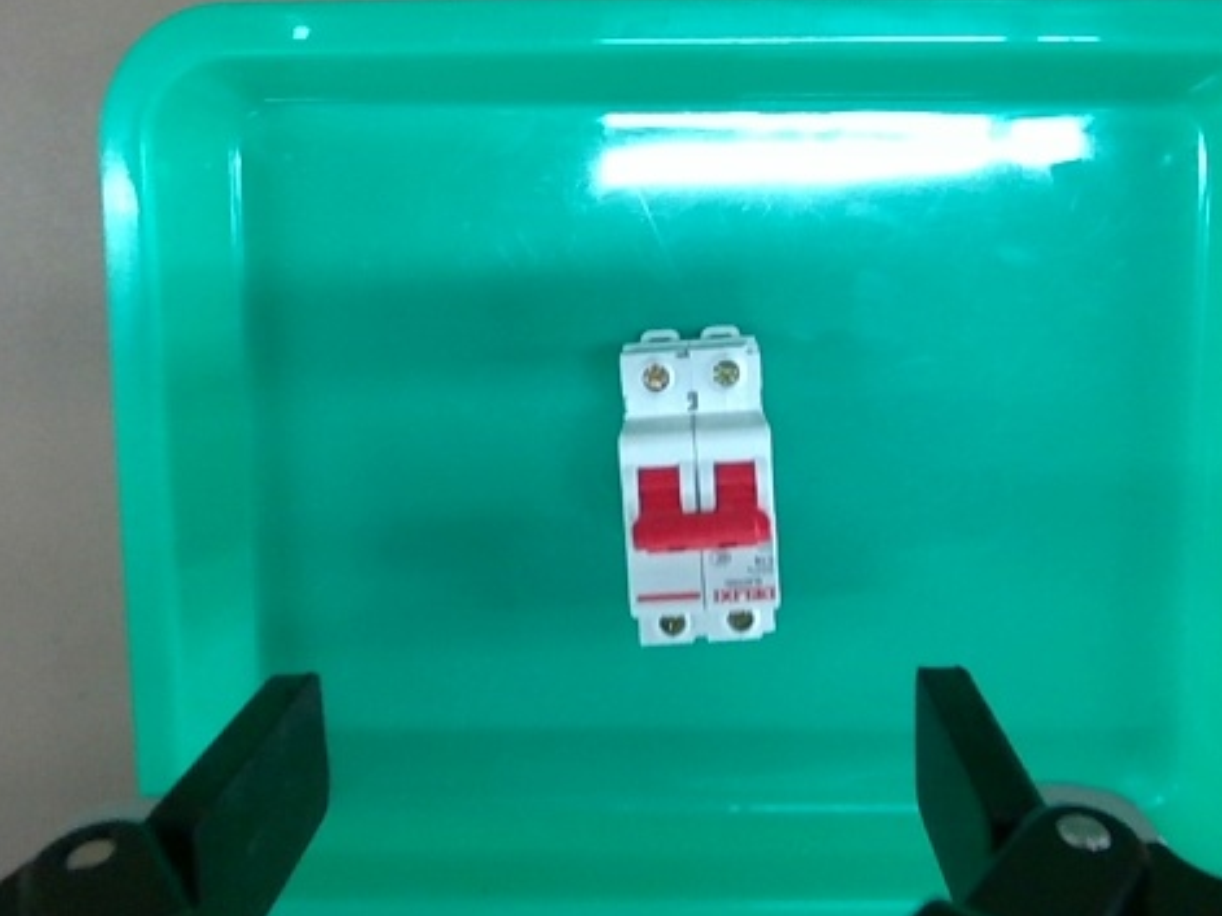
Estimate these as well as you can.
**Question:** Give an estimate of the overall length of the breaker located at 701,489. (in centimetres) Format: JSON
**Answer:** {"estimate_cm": 7.8}

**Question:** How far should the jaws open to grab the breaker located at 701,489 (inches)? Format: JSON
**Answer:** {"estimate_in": 1.4}

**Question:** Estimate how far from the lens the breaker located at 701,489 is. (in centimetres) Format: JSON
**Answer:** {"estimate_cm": 23.4}

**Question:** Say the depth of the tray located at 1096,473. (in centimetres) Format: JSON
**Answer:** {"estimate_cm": 29.9}

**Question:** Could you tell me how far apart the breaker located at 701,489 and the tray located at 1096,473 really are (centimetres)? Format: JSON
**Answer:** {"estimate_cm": 13.6}

